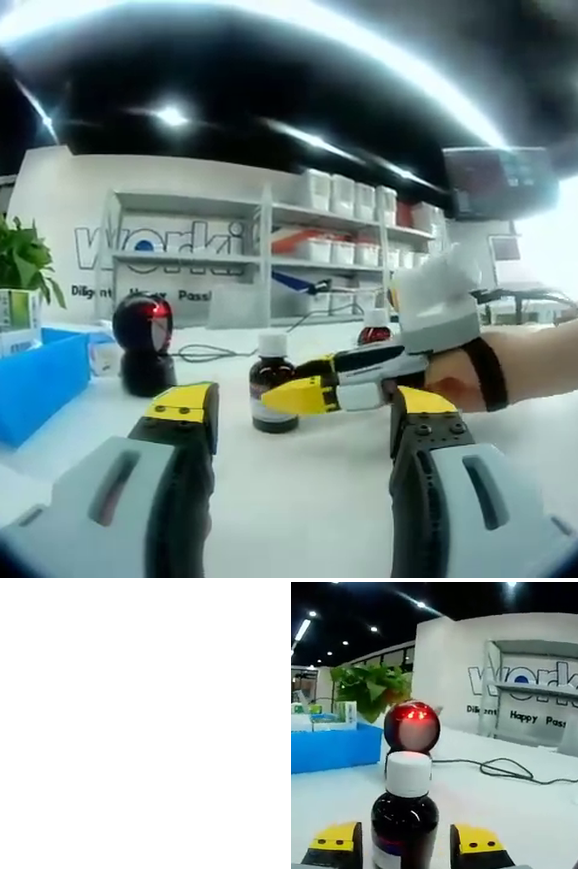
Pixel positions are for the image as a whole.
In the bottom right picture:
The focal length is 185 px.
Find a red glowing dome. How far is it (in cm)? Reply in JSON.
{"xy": [411, 725], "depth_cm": 27.3}
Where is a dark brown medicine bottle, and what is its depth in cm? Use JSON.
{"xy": [405, 827], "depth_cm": 10.1}
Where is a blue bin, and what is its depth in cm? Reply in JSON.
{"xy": [325, 745], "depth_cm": 31.0}
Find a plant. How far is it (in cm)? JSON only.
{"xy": [370, 688], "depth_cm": 57.8}
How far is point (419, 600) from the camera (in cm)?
247.9
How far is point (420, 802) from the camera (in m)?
0.111
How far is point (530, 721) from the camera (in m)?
2.072
